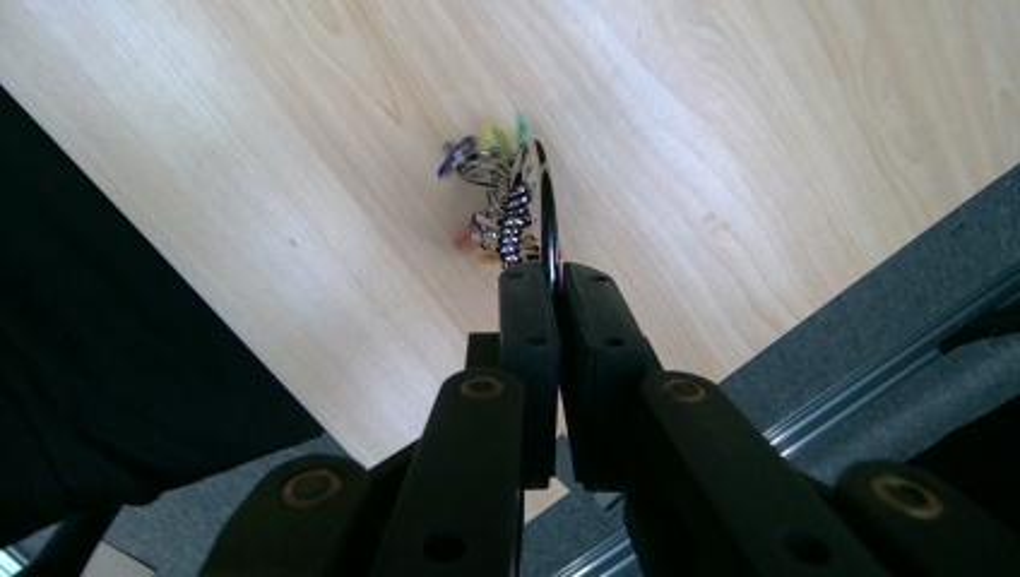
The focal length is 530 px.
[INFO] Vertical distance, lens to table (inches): 10.8
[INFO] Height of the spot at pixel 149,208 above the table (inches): 0.0
